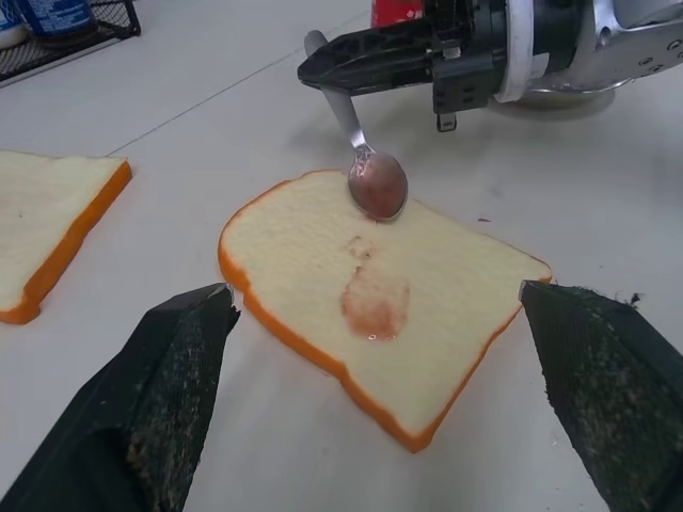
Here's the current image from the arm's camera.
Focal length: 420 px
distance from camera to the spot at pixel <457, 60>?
About 19 cm

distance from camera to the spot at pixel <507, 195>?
About 25 cm

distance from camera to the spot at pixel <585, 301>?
About 8 cm

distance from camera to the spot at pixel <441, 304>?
About 18 cm

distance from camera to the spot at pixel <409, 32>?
About 20 cm

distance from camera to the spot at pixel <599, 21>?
About 18 cm

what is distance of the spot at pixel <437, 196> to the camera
About 25 cm

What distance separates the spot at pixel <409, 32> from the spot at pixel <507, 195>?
About 11 cm

